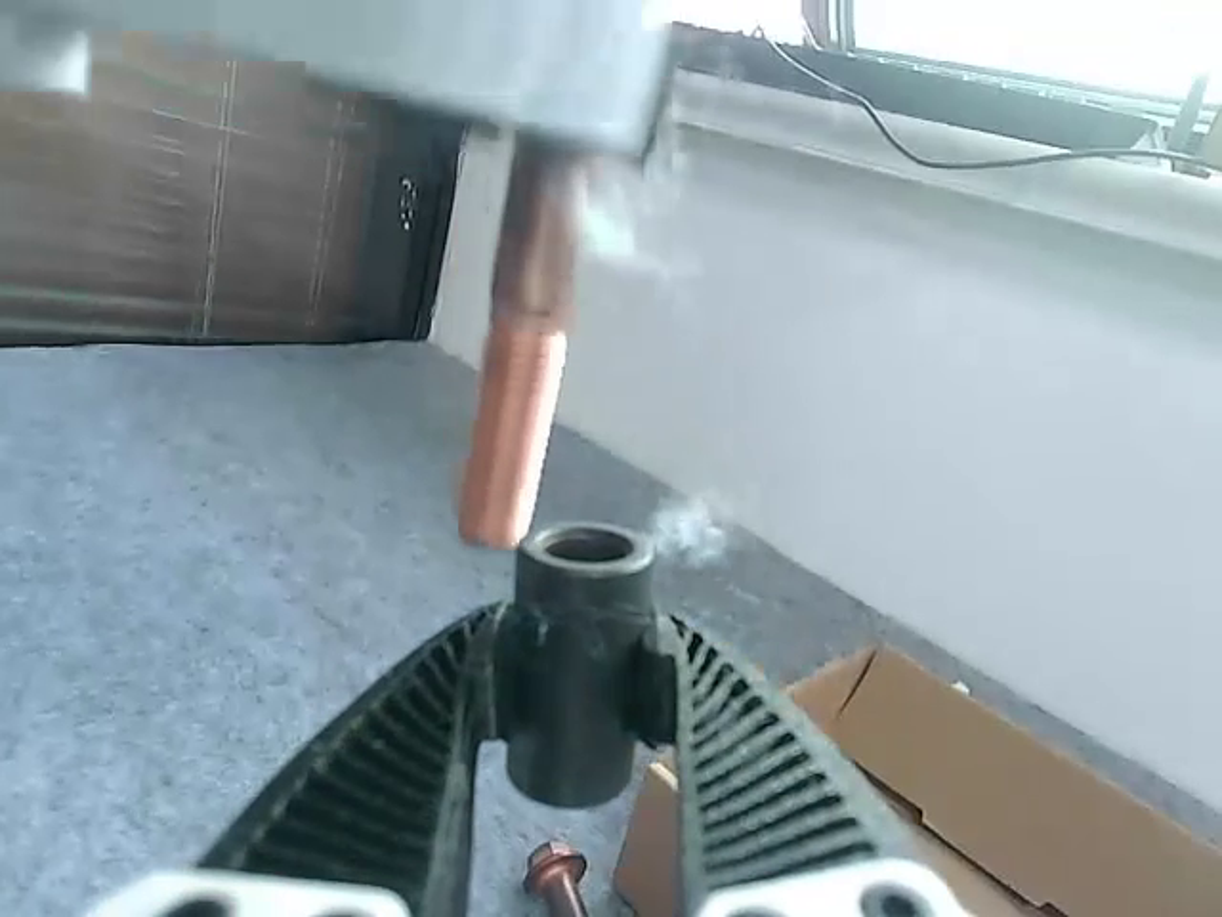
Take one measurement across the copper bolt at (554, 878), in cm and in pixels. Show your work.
True size ≈ 1.7 cm
Edges: (526, 878), (579, 878)
Size in the image = 579 − 526 = 53 px
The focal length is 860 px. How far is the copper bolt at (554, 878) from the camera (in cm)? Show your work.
Depth = focal length × true size ÷ size in the image = 860 × 1.7 ÷ 53 = 27.6 cm
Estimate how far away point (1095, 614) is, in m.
0.45
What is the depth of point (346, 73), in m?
0.11
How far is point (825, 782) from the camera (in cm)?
9.0
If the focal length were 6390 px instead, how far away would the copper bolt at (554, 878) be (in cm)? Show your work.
Depth = focal length × true size ÷ size in the image = 6390 × 1.7 ÷ 53 = 205.0 cm
